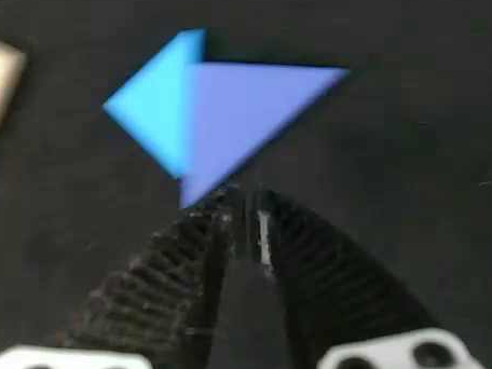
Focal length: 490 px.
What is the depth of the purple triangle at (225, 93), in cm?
15.5
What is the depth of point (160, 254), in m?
0.101
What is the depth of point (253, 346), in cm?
18.6
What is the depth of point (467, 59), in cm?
17.0
